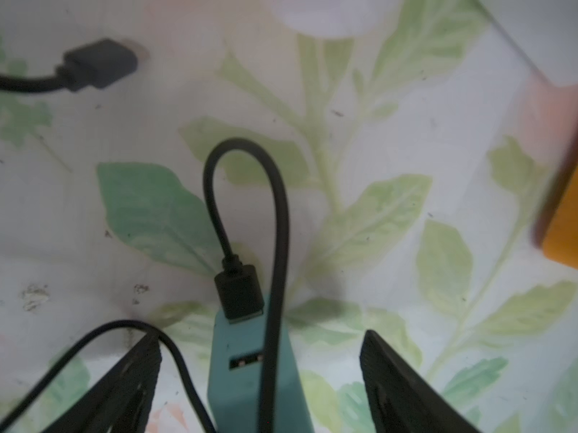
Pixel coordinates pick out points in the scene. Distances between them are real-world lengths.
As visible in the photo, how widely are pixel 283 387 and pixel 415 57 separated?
11.0 centimetres

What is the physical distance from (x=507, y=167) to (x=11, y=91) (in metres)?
0.178

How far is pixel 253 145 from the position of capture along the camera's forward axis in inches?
3.32

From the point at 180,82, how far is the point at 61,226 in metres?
0.063

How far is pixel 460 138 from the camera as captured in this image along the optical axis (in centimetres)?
10.1

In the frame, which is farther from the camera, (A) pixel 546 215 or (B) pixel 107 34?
(A) pixel 546 215

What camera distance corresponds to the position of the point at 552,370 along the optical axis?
0.504ft

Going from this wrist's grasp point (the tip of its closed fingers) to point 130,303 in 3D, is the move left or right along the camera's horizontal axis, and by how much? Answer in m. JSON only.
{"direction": "left", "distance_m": 0.053}

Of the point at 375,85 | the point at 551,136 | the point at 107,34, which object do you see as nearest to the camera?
the point at 107,34

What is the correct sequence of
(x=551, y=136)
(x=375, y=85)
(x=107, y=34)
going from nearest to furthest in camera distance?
(x=107, y=34), (x=375, y=85), (x=551, y=136)

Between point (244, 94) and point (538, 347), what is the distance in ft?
0.626

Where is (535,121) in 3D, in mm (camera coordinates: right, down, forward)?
(96, -35, 105)

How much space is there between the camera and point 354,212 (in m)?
0.100

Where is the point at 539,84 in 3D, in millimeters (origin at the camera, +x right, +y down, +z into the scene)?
(93, -47, 101)

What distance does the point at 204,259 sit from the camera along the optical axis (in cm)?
9.3

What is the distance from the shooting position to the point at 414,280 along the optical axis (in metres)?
0.116

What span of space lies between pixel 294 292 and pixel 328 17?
0.095 meters

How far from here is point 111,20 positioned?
66 millimetres

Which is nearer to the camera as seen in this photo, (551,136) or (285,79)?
(285,79)

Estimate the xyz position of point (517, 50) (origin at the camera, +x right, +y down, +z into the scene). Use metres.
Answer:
(0.081, -0.056, 0.095)

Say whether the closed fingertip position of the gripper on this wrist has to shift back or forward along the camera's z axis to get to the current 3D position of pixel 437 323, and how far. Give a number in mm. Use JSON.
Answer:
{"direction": "forward", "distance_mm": 30}

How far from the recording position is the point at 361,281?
11.1 centimetres

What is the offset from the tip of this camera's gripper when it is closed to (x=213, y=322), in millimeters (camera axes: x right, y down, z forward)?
(-22, -6, 5)

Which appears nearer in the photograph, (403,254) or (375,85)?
(375,85)

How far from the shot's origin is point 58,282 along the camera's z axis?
83 mm

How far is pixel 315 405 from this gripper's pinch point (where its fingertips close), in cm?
5.5

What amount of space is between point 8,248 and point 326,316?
12.4 centimetres
